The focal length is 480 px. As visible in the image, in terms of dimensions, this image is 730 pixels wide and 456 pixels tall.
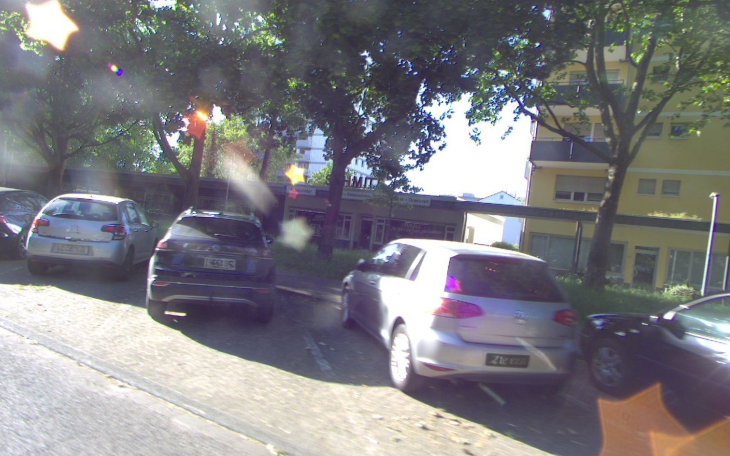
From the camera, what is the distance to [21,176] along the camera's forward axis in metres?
48.5

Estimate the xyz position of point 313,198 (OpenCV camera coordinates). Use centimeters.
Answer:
(-339, -188, 3149)

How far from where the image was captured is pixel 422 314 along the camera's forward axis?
174 inches

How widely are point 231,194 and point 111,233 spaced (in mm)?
27138

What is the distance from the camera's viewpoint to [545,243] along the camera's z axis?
26.9 m

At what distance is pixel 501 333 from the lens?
422 cm

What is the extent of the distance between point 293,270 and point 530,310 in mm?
9031

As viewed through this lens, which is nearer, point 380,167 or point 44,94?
point 380,167

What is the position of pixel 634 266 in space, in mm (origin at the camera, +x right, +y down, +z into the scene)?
(14024, 1944, 25236)

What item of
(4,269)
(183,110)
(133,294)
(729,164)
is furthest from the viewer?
(729,164)

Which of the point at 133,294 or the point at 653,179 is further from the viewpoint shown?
the point at 653,179

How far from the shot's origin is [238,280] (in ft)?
20.1

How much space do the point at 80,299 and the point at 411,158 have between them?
43.6ft

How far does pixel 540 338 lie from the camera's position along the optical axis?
4.32 meters

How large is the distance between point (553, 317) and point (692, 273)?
79.4ft

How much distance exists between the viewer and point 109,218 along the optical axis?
8794mm

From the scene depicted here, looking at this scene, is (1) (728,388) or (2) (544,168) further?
(2) (544,168)

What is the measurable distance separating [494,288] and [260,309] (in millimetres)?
3566

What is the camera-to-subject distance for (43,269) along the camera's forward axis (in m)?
8.71

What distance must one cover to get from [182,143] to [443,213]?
17024 mm

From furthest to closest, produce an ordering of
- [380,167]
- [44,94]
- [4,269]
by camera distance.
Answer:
[44,94], [380,167], [4,269]

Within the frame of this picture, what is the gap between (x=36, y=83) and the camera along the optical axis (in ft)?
67.4

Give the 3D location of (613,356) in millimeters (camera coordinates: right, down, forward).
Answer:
(2983, 1487, 5778)
